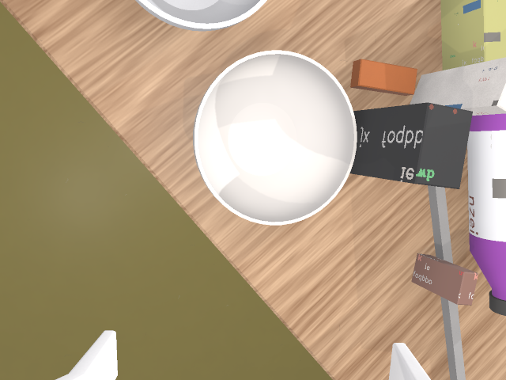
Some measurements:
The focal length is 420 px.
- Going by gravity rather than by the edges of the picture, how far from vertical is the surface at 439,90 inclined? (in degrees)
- 0 degrees.
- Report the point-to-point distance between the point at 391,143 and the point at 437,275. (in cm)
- 14.4 cm.
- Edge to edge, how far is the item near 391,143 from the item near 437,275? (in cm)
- 9.0 cm.
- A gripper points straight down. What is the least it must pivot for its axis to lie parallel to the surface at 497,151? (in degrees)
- 28 degrees.
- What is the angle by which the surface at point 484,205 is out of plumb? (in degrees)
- 7 degrees.
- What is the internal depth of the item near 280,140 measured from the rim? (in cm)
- 3.6 cm.
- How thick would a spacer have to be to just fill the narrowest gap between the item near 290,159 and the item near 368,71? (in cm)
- 3.0 cm.
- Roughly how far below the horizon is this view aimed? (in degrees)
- 71 degrees.
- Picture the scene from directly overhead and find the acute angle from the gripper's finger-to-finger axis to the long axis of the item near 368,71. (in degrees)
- 3 degrees.
